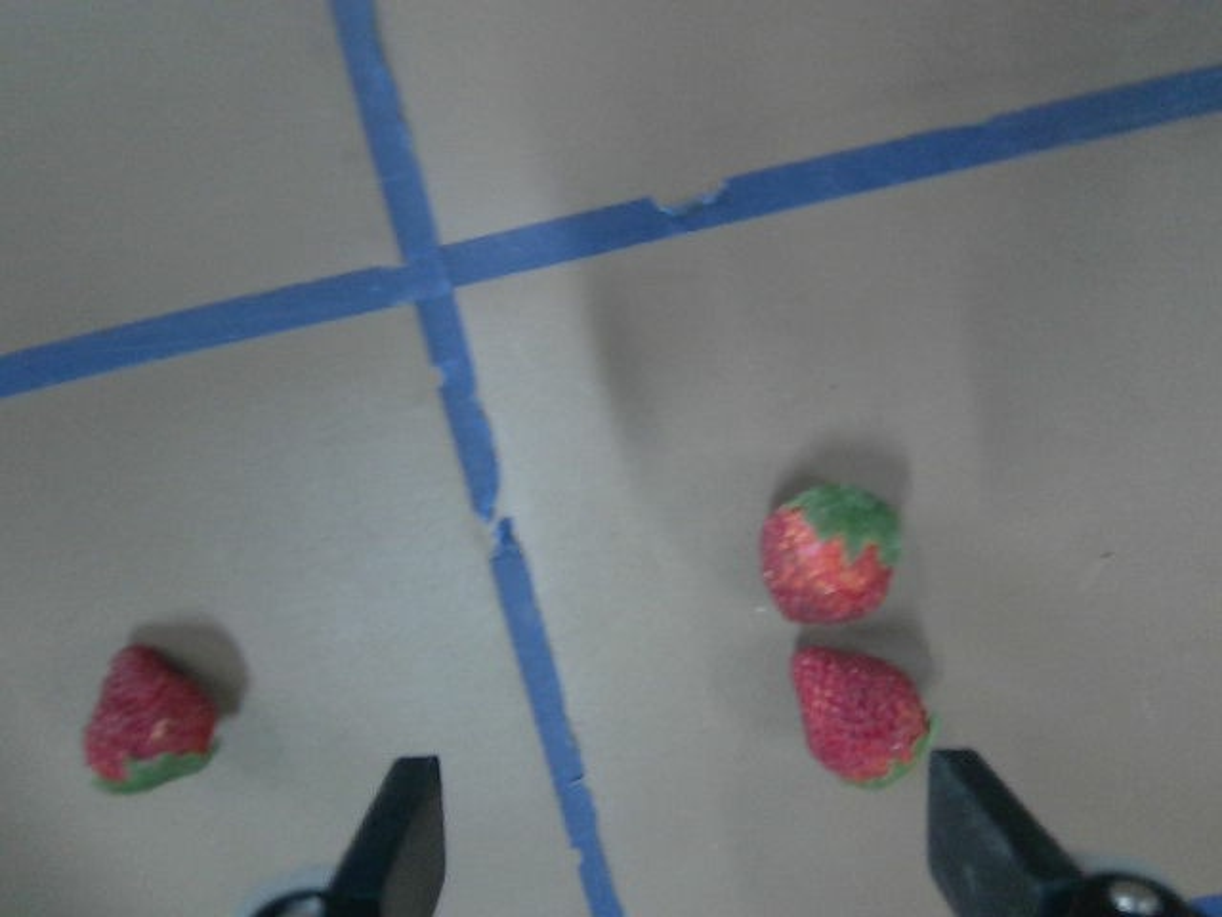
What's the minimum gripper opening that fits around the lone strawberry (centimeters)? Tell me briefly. Around 3.1 cm, I'd say.
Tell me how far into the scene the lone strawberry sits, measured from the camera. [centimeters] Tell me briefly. 21.9 cm or so.
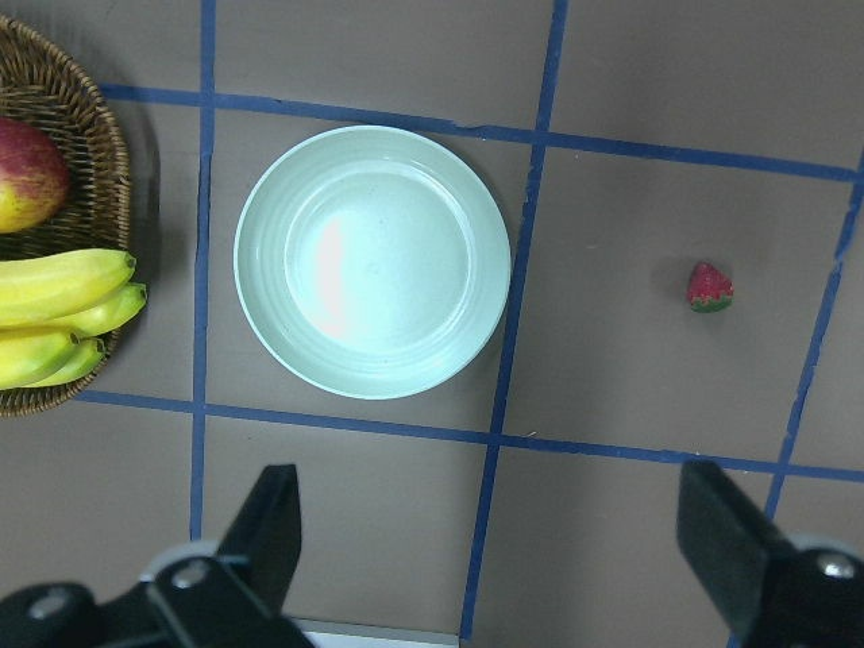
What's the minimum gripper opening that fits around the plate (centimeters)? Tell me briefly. Around 19.7 cm, I'd say.
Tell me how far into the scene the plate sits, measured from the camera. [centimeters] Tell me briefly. 46.4 cm or so.
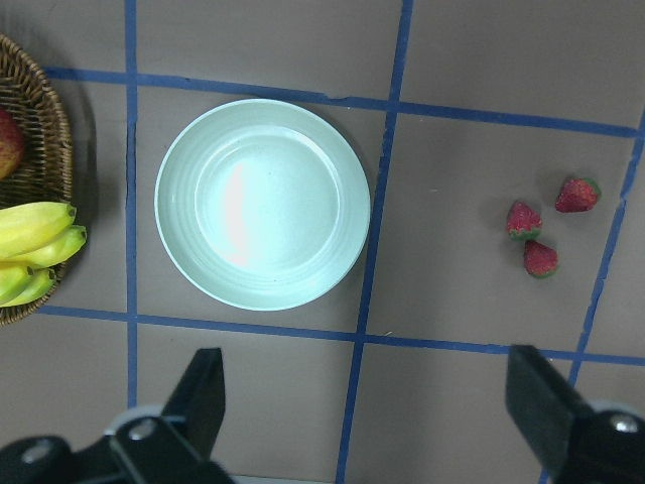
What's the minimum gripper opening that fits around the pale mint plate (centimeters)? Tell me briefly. Around 19.6 cm, I'd say.
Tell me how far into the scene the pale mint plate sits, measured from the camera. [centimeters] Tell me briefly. 44.6 cm or so.
